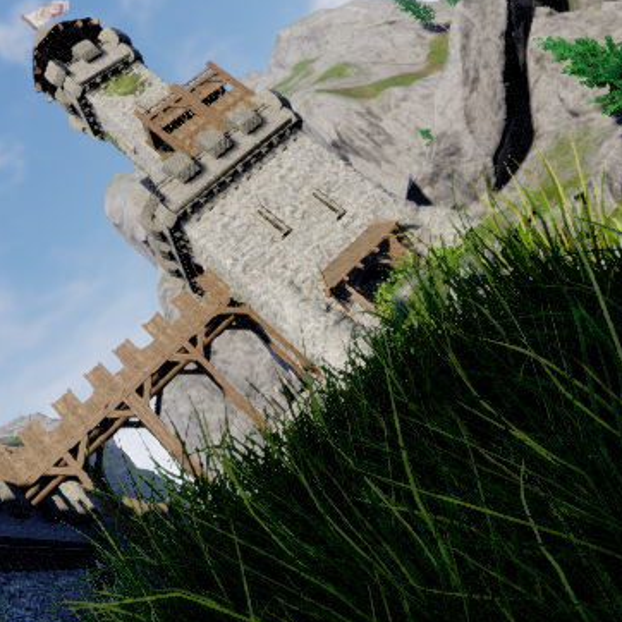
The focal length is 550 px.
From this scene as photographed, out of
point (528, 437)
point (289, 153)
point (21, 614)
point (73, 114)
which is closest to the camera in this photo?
point (528, 437)

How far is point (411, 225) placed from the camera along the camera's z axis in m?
30.6

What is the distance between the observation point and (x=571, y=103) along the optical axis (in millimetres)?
34778

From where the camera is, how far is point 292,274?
29617 millimetres

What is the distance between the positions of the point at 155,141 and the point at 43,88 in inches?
586

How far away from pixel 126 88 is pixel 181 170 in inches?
508

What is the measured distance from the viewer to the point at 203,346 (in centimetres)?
3137

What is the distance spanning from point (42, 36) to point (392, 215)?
31921 millimetres

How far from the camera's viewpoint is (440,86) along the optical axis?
36.8 metres

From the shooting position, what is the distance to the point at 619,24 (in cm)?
3236

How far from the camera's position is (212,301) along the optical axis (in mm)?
32247

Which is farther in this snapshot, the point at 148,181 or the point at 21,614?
the point at 148,181

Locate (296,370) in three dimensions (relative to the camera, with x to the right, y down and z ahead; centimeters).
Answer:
(-89, 327, 3365)

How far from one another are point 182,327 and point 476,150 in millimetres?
22175

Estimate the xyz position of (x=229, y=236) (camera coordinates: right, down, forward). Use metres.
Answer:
(-4.58, -4.34, 30.41)

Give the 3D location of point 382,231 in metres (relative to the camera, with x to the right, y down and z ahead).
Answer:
(3.92, -4.57, 30.08)

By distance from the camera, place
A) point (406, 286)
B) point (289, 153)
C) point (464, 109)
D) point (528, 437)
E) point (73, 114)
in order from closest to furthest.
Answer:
point (528, 437) < point (406, 286) < point (289, 153) < point (464, 109) < point (73, 114)

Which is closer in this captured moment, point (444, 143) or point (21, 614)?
point (21, 614)

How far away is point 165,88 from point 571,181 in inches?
1118

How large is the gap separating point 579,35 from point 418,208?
16.7 metres

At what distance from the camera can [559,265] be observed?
2271 millimetres

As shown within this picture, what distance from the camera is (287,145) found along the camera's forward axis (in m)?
32.9

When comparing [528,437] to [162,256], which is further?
[162,256]
